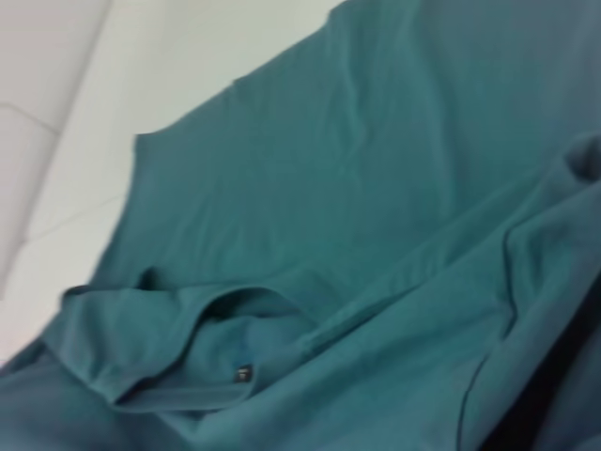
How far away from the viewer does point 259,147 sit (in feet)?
1.63

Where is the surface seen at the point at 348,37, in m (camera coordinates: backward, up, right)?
(-0.464, 0.155, 0.035)

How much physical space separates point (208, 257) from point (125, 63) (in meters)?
0.56

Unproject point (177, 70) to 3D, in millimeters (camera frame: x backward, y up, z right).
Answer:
(-728, 199, -163)

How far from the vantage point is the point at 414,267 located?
1.041 feet

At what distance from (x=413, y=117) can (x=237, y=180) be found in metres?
0.18

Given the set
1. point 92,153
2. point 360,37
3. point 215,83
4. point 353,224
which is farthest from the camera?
point 92,153

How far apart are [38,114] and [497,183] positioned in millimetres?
879

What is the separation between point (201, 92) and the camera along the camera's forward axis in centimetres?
64.7

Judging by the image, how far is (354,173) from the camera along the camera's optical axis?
39.4 centimetres

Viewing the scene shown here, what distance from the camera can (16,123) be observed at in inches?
36.98

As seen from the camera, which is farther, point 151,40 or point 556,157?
point 151,40

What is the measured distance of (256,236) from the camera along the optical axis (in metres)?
0.44

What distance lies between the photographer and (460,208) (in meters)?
0.32

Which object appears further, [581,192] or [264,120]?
[264,120]

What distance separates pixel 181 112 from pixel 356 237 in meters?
0.37

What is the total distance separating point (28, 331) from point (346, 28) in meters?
0.54

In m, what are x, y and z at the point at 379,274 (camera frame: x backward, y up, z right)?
(-0.338, -0.028, 0.044)

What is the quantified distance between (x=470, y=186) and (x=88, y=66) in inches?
36.52

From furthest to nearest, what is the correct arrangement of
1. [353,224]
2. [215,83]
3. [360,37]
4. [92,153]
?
1. [92,153]
2. [215,83]
3. [360,37]
4. [353,224]

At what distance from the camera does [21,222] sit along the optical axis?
91.8 cm

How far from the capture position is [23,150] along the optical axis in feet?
3.08

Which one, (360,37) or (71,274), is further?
(71,274)
